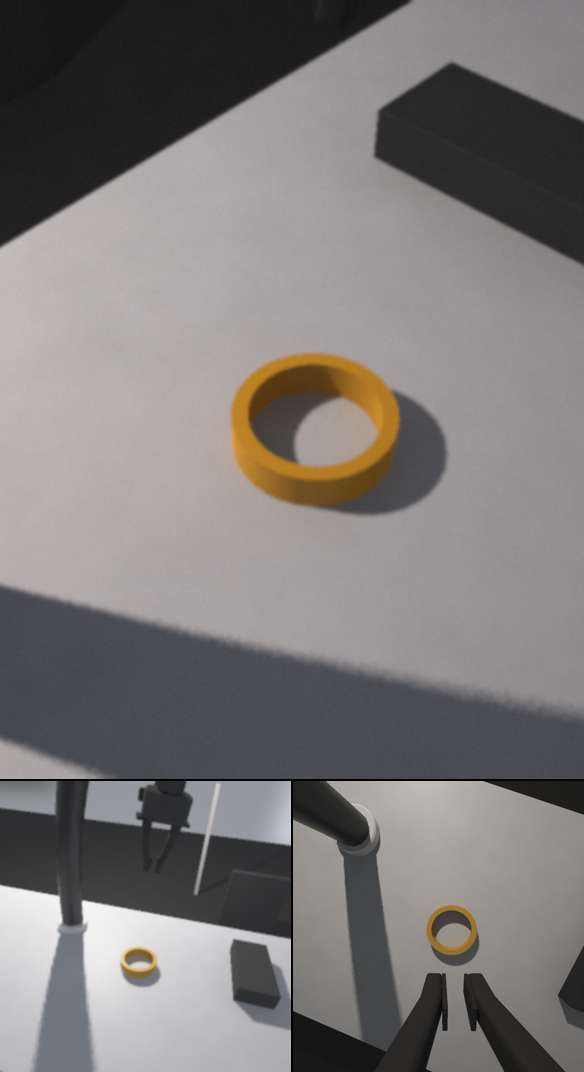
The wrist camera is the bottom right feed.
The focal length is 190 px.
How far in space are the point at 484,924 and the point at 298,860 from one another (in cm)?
40.6

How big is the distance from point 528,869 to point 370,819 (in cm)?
30.6

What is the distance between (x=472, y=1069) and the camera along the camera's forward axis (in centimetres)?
41.0

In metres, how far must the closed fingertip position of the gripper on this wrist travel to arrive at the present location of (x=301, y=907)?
0.427

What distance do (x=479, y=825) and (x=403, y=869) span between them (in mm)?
163

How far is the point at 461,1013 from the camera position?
0.397 meters

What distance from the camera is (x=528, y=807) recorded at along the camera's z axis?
0.336 meters

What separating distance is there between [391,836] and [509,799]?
0.227 metres

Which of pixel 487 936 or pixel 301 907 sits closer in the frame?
pixel 487 936

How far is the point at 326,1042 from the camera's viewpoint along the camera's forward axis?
117.2 centimetres

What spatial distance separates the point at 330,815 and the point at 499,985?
0.401 meters

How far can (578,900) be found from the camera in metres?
0.346

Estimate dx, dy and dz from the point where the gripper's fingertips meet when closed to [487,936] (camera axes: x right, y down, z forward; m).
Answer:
(0.087, -0.016, 0.252)

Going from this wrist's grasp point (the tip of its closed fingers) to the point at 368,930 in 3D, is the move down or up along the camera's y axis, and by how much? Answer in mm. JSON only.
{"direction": "up", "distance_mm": 27}

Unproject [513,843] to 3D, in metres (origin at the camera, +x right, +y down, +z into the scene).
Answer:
(0.138, -0.152, 0.346)

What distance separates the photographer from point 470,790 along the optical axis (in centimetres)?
34.3

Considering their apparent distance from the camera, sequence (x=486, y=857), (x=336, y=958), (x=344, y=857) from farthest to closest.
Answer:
(x=336, y=958) > (x=344, y=857) > (x=486, y=857)

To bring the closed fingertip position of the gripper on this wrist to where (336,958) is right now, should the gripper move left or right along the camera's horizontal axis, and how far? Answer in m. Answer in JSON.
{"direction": "left", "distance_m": 0.233}

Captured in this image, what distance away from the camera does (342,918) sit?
400 millimetres

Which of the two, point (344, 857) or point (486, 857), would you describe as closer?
point (486, 857)

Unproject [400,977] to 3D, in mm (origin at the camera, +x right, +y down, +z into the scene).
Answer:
(-80, 108, 402)

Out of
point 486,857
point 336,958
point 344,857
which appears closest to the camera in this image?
point 486,857

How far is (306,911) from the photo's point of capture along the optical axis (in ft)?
1.337

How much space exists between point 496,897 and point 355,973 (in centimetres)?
33.6

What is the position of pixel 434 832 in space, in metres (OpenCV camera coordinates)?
(-0.007, -0.178, 0.358)

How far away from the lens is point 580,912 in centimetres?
34.8
